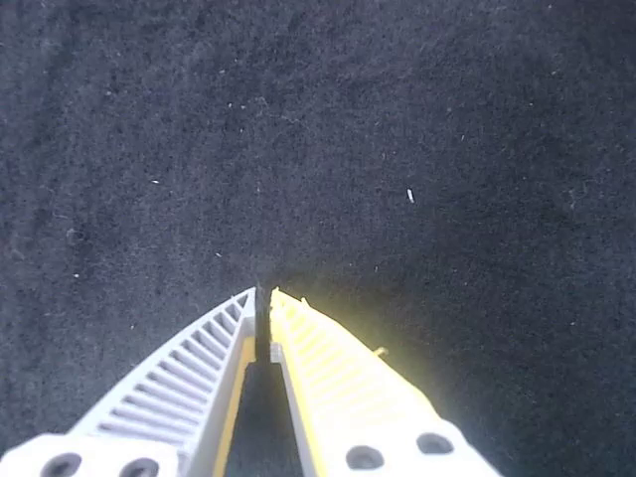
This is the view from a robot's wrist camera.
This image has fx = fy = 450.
What is the distance between the camera and pixel column 92, row 319 (centimetres)? Digits only.
=> 13.7
Next, the distance between pixel column 196, row 441 and pixel column 475, row 199. (in centimetres) Digits only.
=> 10.6
From the camera, how far is pixel column 36, row 233 (centimetres)? Digits only.
=> 13.9
what is distance between pixel column 36, row 233 and pixel column 92, row 319
(in centimetres) Digits only.
=> 3.2
How far away from the viewer does pixel column 347, row 240 sit (centimetres)? Digits only.
=> 13.9
What's the camera's distance to pixel column 629, row 129 (centimetres)? Digits only.
=> 14.2
Tell me how far it is between pixel column 145, row 347 and pixel column 629, row 129. (in centimetres) Digits only.
=> 16.4
